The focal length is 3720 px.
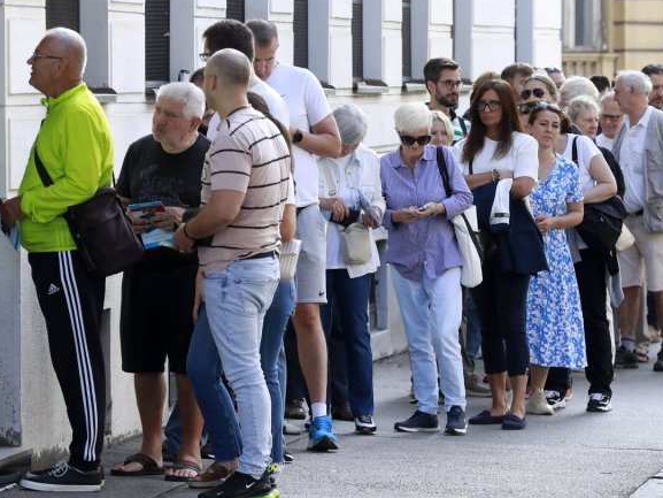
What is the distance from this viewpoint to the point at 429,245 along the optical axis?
64.4 feet

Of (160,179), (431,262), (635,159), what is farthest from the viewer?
(635,159)

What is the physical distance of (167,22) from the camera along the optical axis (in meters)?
21.1

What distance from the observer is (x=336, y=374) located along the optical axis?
20.7 meters

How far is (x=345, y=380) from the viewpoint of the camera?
20754 millimetres

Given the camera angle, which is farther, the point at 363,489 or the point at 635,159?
the point at 635,159

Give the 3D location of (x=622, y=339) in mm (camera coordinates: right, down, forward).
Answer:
(2036, 636, 26024)

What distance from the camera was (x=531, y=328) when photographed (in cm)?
2122

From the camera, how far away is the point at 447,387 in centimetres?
1975

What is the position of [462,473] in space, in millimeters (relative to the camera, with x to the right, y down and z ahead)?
(620, 1061, 17607)

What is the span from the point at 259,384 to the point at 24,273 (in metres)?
1.63

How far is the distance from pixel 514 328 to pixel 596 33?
4516cm

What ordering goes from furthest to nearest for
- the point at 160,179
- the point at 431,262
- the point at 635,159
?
the point at 635,159 → the point at 431,262 → the point at 160,179

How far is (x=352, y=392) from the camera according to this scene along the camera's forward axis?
19.7 metres

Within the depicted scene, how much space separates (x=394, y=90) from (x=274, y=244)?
39.6 feet

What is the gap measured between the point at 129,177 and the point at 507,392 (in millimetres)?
6308

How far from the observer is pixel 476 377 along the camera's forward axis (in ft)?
76.5

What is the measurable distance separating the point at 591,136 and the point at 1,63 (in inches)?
322

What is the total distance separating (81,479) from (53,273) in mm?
931

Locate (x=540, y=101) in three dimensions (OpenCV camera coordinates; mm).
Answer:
(1198, -842, 21280)

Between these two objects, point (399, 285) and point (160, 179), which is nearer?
point (160, 179)

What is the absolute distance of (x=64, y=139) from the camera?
52.0ft

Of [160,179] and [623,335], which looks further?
[623,335]
